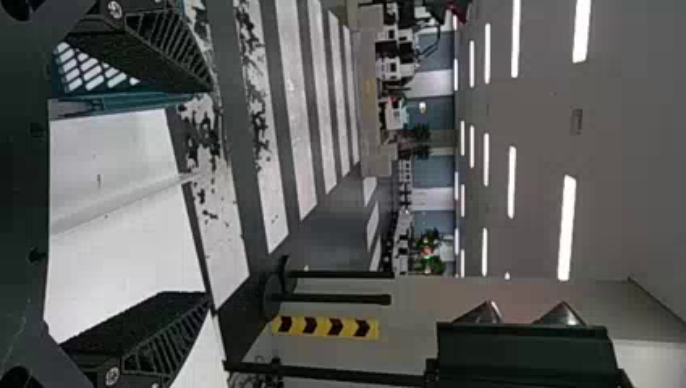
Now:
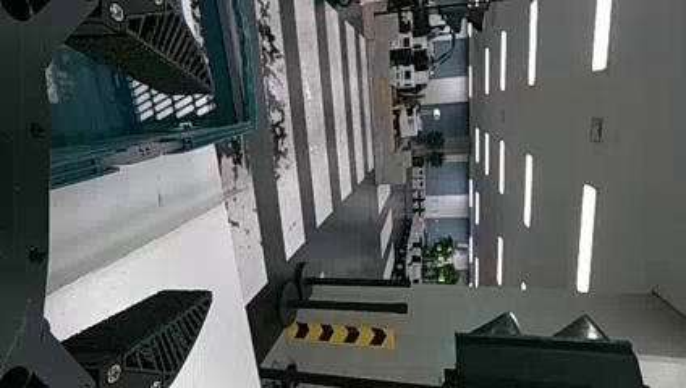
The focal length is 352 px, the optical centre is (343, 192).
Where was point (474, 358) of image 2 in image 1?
[455, 347]
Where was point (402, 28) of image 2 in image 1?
[387, 20]
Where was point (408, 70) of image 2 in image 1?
[394, 62]
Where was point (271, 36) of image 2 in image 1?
[249, 23]
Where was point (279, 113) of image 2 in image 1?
[259, 104]
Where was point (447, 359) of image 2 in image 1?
[429, 349]
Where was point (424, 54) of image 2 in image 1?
[410, 46]
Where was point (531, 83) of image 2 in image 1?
[514, 75]
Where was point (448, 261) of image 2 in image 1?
[435, 253]
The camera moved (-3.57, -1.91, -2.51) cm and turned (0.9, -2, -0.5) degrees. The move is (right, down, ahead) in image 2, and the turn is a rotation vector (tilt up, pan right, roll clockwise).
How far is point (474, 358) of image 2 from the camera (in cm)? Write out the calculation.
Match in image 1: (455, 347)
Lens distortion: small
With the camera's turn undone = (455, 347) rotated by (-0.9, 2, 0.5) degrees = (468, 357)
Shift in x = 468 − 474 = -6 px, too small to triangulate
Depth ≈ 158.3 cm
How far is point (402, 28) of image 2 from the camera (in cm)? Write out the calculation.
Match in image 1: (387, 20)
Lens distortion: small
With the camera's turn undone = (387, 20) rotated by (-0.9, 2, 0.5) degrees = (401, 26)
Shift in y = 26 − 28 = -2 px, too small to triangulate
Depth ≈ 826.7 cm
